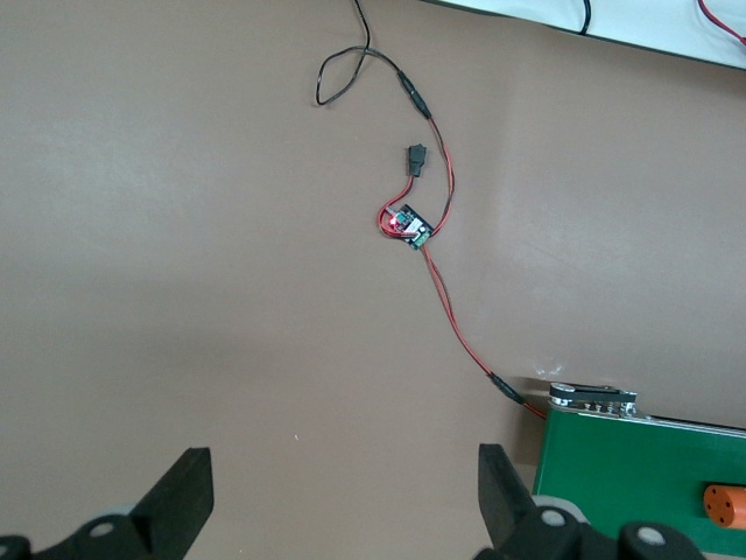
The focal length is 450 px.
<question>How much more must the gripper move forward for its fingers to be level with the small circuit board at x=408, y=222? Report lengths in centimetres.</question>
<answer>about 41.2 centimetres</answer>
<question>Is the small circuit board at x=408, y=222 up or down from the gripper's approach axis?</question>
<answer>up</answer>
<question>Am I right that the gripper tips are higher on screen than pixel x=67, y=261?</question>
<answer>no</answer>
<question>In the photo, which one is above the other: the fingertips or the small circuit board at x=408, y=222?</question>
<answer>the small circuit board at x=408, y=222</answer>
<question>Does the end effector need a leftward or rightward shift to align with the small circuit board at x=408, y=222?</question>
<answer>right</answer>
